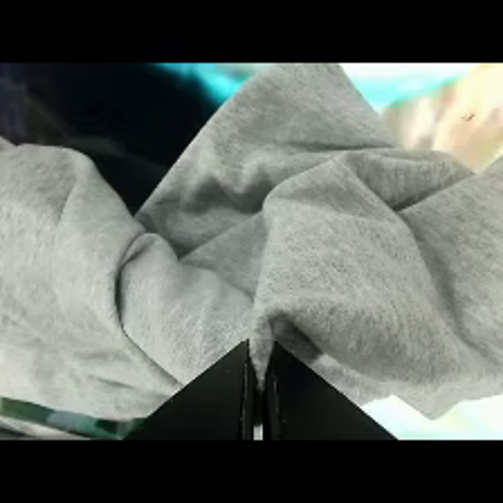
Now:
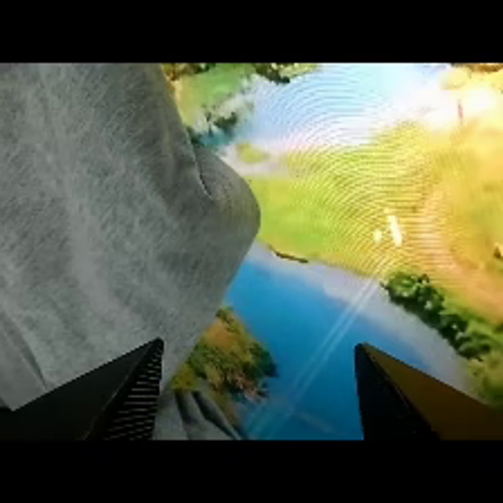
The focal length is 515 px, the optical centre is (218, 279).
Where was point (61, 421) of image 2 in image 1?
on the gripper
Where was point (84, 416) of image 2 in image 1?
on the gripper
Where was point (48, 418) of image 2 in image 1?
on the gripper
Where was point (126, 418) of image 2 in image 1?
on the gripper
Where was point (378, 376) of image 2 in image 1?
on the gripper
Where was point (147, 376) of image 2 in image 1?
on the gripper
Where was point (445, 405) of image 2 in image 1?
on the gripper
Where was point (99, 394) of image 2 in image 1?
on the gripper
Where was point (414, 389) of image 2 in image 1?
on the gripper
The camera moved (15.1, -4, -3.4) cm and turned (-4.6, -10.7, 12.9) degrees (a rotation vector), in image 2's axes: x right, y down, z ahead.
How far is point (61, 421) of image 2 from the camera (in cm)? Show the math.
Same point in image 1: it moves with the camera, so can't triangulate
Depth ~ 10.7 cm
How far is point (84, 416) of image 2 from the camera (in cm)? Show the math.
Same point in image 1: it moves with the camera, so can't triangulate
Depth ~ 11.1 cm
